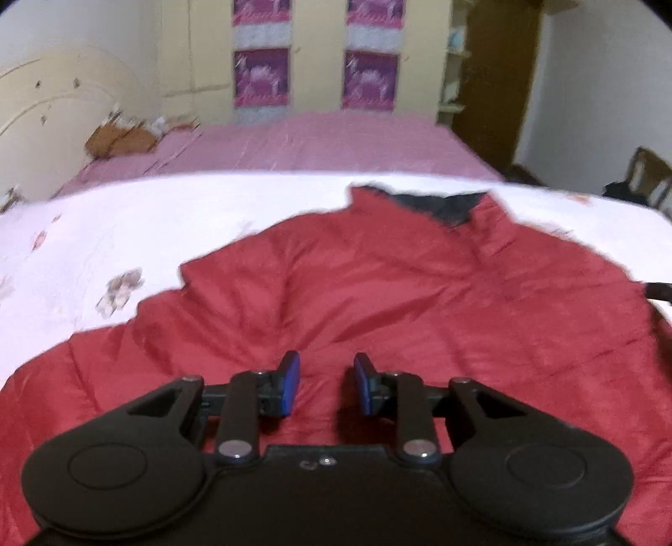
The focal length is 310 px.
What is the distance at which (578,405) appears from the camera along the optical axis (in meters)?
0.136

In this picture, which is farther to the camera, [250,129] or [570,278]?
[250,129]

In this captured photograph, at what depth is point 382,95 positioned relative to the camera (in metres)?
1.919

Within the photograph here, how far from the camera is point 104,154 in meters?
1.135

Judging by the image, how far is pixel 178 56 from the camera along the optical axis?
1.553 m

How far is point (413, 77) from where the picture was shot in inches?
71.74

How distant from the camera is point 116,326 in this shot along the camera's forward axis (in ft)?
0.621

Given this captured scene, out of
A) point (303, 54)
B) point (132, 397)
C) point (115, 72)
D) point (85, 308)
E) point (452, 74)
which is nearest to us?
point (132, 397)

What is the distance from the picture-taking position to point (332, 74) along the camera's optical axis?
180.3 cm

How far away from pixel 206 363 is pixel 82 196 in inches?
15.35

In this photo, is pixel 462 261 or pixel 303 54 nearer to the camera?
pixel 462 261

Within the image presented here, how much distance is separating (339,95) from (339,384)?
2219 mm

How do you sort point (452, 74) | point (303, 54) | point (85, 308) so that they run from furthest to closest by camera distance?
point (452, 74), point (303, 54), point (85, 308)

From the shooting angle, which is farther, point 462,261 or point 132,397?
point 462,261

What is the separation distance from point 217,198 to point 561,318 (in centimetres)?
36.8

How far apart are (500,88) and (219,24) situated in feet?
8.005

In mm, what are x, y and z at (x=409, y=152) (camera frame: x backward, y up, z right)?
(-1236, 567, 344)

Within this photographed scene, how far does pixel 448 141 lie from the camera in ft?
4.636

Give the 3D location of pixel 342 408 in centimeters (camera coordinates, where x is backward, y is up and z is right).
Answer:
(-14.6, -6.0, 0.7)

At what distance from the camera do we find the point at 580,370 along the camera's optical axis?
0.158m

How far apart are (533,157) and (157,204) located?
11.112 feet

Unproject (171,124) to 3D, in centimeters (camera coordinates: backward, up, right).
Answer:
(-172.1, 106.8, -105.5)

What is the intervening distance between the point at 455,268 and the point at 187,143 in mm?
1600
